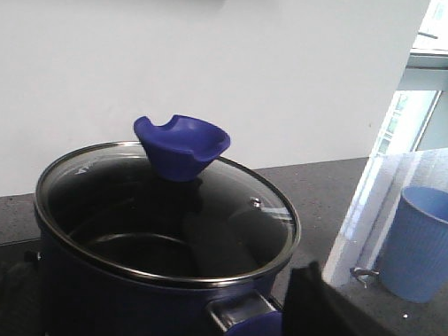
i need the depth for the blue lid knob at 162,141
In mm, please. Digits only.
263
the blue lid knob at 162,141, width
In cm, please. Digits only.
4.8
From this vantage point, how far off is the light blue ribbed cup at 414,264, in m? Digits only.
0.455
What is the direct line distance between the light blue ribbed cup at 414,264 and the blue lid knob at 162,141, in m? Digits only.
0.342
